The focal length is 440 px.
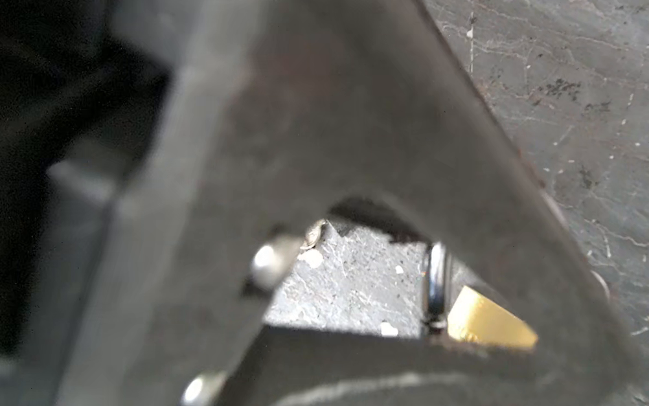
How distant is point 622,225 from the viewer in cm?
18.1

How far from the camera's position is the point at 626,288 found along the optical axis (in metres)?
0.174

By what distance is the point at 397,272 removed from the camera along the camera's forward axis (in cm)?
20.7

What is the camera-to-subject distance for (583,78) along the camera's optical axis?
8.01 inches

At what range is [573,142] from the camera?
19.7 centimetres

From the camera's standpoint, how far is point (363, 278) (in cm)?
21.2

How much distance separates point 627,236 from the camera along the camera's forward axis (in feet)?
0.587

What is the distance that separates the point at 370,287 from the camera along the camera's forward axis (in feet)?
0.688

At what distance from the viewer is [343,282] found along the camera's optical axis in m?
0.214

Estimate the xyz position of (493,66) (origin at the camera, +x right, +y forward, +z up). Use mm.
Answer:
(90, 220, 67)

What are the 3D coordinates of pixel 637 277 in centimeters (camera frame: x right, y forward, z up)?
(13.4, 17.4, -3.0)
